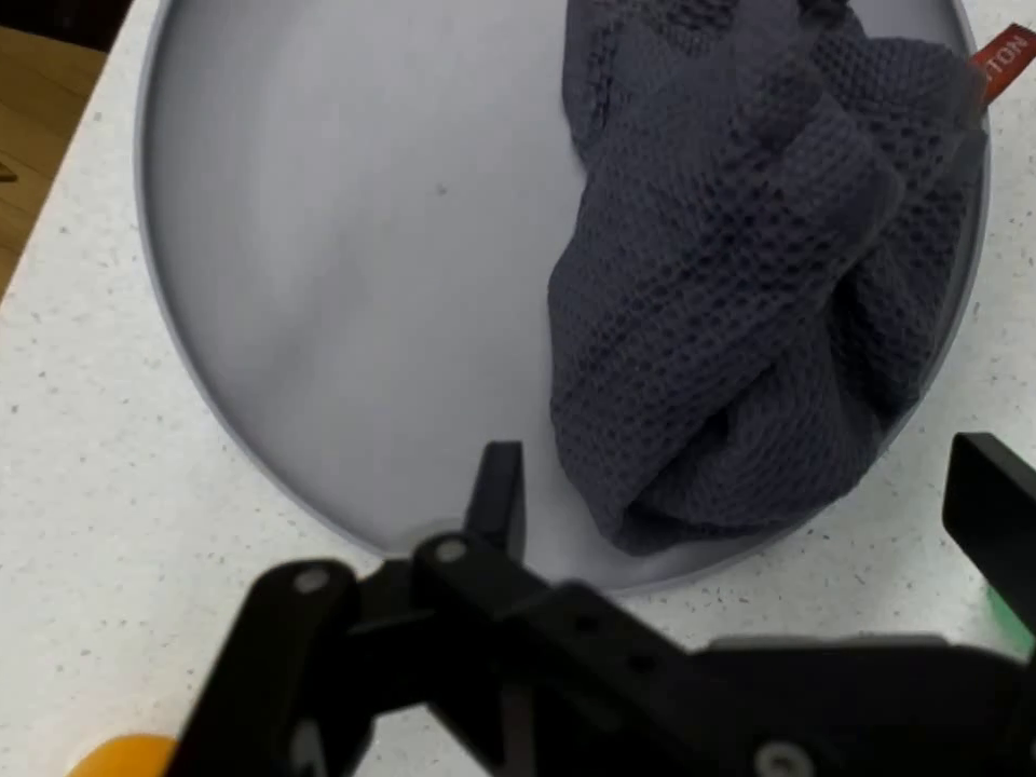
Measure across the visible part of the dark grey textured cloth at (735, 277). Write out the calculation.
Physical size ≈ 12.1 cm
Opposite edges: (556, 265), (945, 292)
Size in the image = √((945 - 556)² + (292 - 265)²) = 390 px
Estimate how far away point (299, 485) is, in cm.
26.9
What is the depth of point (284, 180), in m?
0.251
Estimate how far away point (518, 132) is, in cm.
25.2
